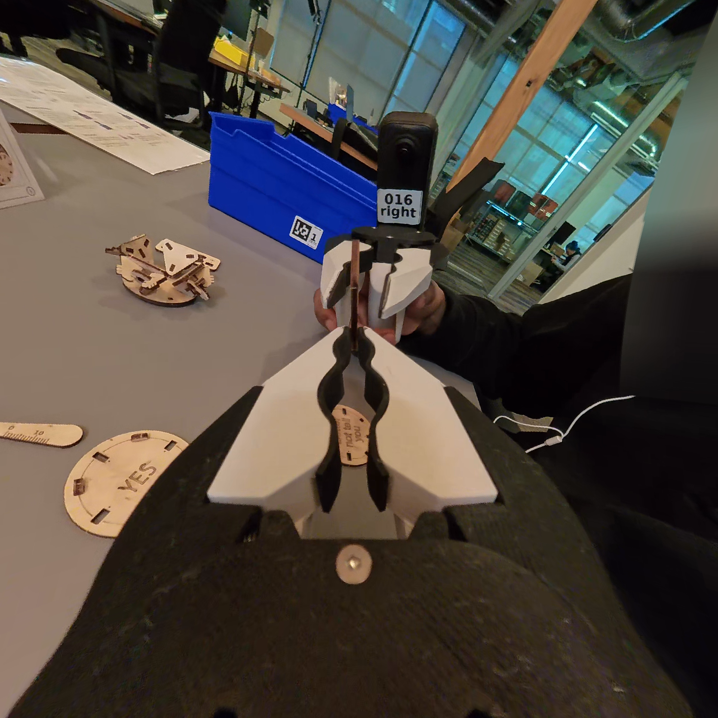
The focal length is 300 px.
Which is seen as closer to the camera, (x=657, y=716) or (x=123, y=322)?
(x=657, y=716)

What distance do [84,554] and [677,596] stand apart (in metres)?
0.291

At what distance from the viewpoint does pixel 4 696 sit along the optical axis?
0.305ft

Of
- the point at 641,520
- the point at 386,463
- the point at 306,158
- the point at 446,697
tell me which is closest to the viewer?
the point at 446,697

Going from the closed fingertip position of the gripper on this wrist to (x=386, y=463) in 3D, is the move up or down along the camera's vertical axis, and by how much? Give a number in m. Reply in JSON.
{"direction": "down", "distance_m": 0.039}

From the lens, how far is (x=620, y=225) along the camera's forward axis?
242.0cm

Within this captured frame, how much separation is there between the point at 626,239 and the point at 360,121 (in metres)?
2.264

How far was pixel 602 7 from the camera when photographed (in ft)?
8.462

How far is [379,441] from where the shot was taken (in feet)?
0.252

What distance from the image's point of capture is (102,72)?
1530 mm

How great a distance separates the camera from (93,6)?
4.420 ft

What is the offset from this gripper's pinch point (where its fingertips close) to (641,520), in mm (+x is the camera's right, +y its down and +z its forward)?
(178, 116, 38)

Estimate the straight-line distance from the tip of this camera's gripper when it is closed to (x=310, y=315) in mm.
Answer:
187

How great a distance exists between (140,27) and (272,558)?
277.8cm

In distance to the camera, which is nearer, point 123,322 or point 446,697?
point 446,697

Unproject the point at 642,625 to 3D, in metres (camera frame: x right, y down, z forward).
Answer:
(0.162, 0.152, 0.172)

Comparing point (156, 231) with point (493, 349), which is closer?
point (156, 231)

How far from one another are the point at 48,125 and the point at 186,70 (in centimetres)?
200.5

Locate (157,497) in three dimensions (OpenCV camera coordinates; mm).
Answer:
(-43, 29, 64)

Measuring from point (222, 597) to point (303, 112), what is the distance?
1960mm

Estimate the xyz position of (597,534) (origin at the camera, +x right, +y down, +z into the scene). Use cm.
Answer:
(16.0, 11.8, 20.3)

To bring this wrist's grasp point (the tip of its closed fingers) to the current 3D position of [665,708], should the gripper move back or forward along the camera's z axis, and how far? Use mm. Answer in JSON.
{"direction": "back", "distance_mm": 113}

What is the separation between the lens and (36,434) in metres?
0.141

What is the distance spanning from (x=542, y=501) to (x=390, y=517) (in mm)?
155

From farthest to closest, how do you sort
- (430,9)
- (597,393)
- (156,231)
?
(430,9), (156,231), (597,393)

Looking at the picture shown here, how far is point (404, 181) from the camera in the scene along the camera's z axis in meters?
0.250

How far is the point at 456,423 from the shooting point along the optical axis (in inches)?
3.24
